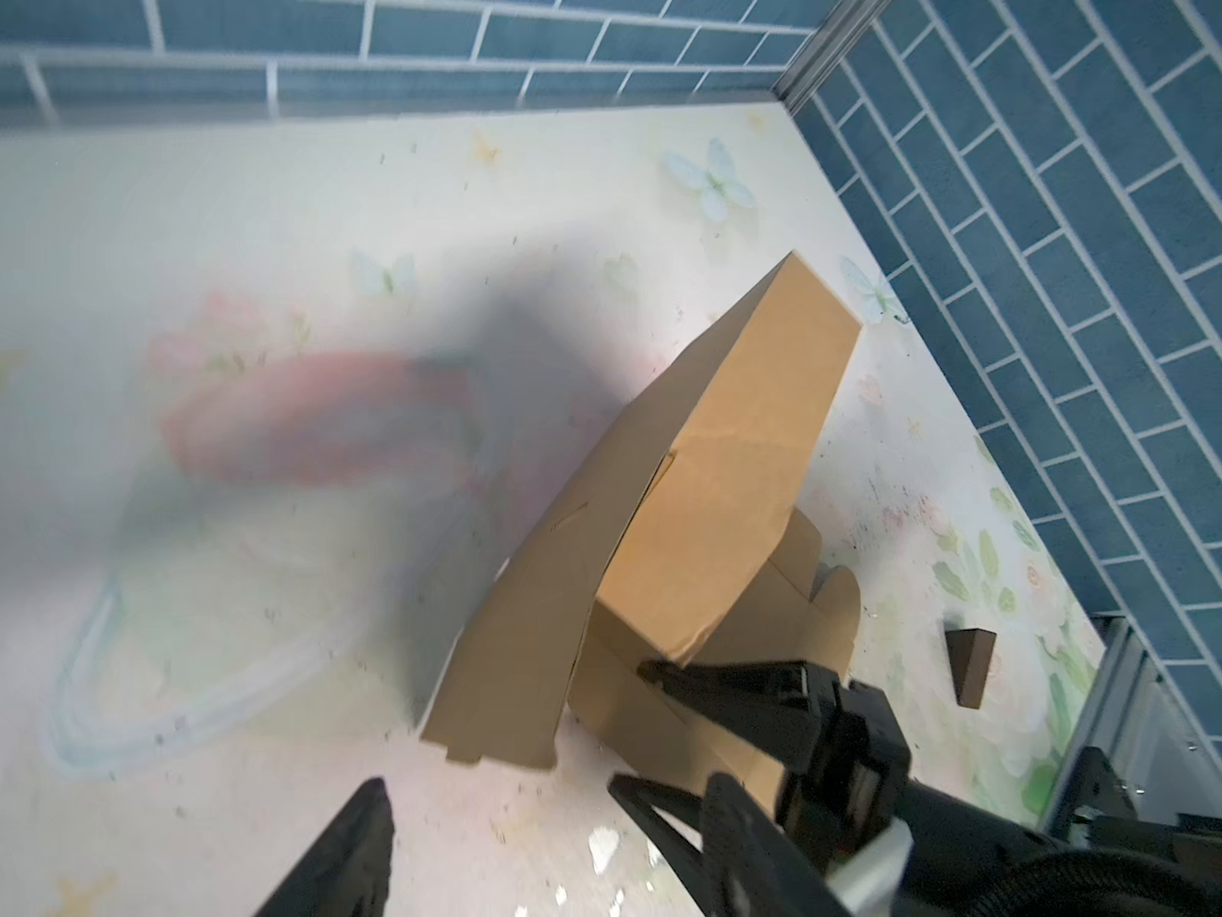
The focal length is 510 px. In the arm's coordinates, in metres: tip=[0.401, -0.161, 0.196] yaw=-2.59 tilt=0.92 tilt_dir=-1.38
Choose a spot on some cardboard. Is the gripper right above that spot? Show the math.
Cardboard: pixel (662, 529)
Going straight down, the gripper lands at: (387, 733)
Gap right in the image ≈ 0.065 m
Gap up in the image ≈ 0.065 m
Image right, in the arm's axes = (cos(yaw), sin(yaw)) = (cos(-2.59), sin(-2.59)) = (-0.852, -0.524)
Image up, in the arm's axes = (-sin(yaw), cos(yaw)) = (0.524, -0.852)
Move = gap right × image right + gap up × image up = 0.065 × (-0.852, -0.524) + 0.065 × (0.524, -0.852) = (-0.021, -0.089) m
Target = tip + move = (0.401, -0.161) + (-0.021, -0.089) = (0.380, -0.250) m
Distance to move = √((-0.021)² + (-0.089)²) = 0.091 m
Lined up (within 0.02 m)? 0.091 ≥ 0.02, so no
